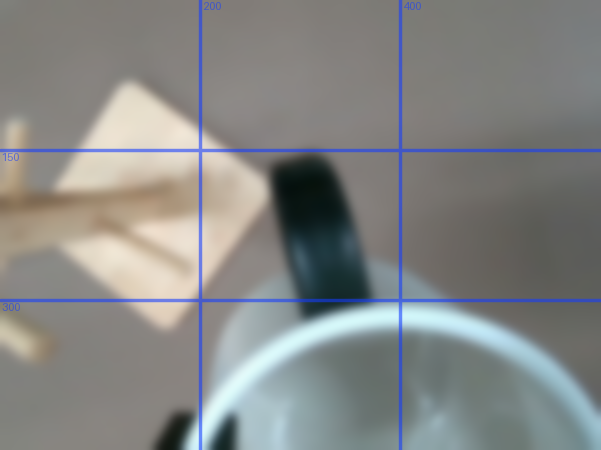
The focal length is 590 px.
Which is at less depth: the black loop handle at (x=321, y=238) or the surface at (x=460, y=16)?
black loop handle at (x=321, y=238)
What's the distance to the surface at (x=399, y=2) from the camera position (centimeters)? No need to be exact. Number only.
47
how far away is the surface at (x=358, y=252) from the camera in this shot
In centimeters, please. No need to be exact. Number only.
13
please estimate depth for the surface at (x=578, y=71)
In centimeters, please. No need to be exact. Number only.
47
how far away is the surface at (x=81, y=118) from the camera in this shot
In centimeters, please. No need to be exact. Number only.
51
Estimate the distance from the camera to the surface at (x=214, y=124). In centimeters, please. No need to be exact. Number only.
50
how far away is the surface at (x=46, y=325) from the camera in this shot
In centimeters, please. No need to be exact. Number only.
53
